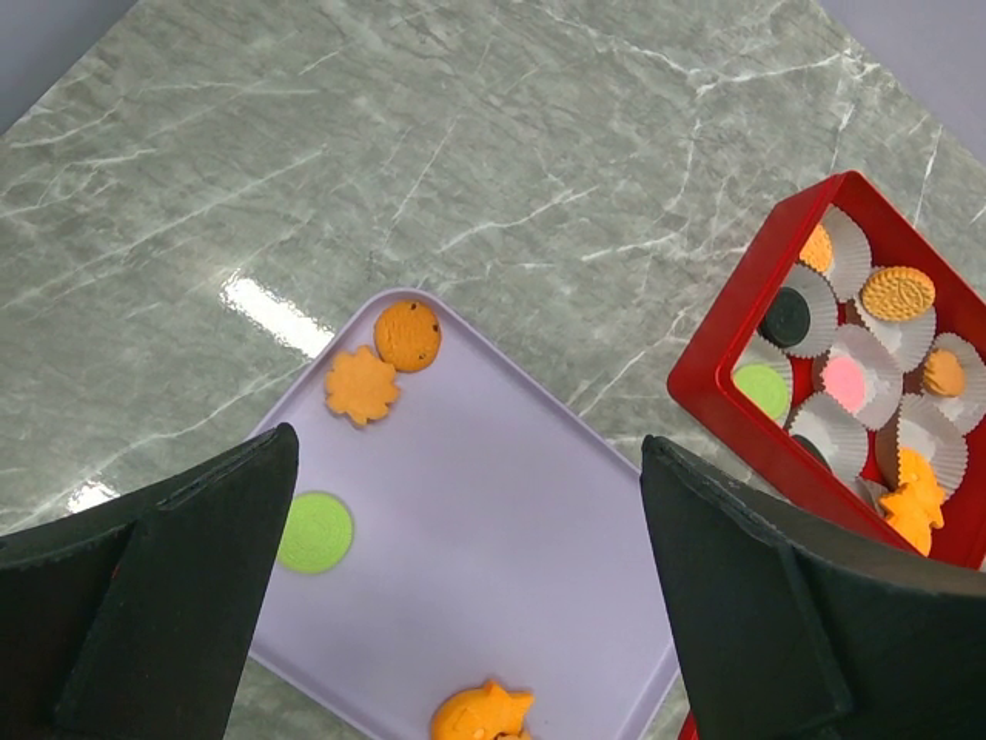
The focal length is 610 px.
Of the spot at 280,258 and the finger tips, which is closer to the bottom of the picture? The finger tips are nearer the bottom of the picture than the spot at 280,258.
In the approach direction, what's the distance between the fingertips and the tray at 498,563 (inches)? 2.6 in or so.
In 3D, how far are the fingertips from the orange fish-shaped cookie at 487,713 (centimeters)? 26.7 cm.
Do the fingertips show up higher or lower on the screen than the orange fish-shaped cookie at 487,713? The fingertips are higher in the picture.
